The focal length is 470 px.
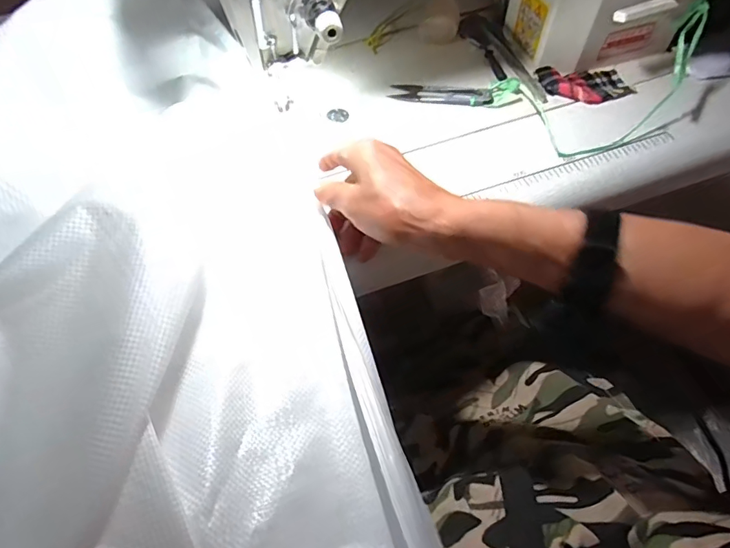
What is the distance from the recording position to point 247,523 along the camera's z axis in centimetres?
23.7

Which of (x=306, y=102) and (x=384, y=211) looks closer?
(x=384, y=211)

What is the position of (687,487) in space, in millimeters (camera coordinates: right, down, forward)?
(256, 169, 367)

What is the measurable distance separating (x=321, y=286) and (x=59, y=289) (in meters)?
0.161

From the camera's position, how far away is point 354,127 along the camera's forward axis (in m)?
0.461

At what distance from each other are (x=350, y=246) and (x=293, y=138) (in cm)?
13.9

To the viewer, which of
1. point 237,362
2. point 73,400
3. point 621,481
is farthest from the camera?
point 621,481

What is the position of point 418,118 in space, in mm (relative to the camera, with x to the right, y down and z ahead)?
(53, -151, 466)

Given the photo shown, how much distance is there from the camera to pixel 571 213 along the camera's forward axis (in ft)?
0.962

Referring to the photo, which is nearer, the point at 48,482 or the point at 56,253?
the point at 48,482

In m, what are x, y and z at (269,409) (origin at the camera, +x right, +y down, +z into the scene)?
(-0.059, 0.084, 0.287)

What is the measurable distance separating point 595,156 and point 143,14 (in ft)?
1.373

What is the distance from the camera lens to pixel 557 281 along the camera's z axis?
291 millimetres

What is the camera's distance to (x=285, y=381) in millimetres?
302

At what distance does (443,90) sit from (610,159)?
0.562 ft

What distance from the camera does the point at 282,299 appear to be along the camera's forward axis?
334 mm

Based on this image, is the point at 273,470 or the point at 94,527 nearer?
the point at 94,527

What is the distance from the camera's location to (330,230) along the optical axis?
1.199 feet

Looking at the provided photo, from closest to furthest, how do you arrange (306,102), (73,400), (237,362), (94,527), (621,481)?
(94,527) < (73,400) < (237,362) < (621,481) < (306,102)

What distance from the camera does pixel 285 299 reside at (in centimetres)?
33.5

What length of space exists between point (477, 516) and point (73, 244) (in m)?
0.312

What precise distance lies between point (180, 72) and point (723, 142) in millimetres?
508

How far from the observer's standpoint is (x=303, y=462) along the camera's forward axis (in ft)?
0.890
